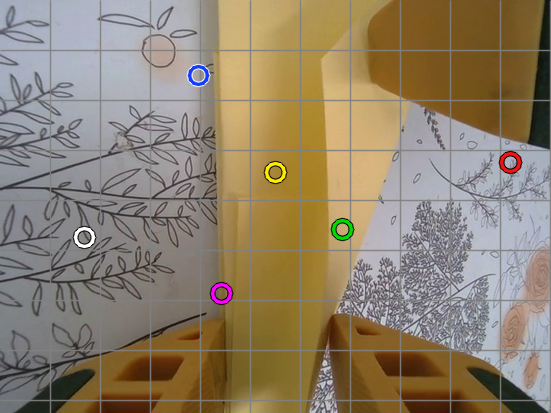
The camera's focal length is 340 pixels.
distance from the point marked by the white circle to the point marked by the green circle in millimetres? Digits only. 69
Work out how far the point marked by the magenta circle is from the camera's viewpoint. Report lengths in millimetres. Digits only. 95
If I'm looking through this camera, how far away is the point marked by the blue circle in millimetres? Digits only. 89
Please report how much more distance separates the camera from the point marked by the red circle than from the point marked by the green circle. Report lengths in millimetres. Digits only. 75
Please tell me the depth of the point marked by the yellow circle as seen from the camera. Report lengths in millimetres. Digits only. 95
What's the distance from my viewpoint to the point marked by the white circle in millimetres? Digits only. 77
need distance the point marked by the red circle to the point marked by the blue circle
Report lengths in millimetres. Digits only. 170
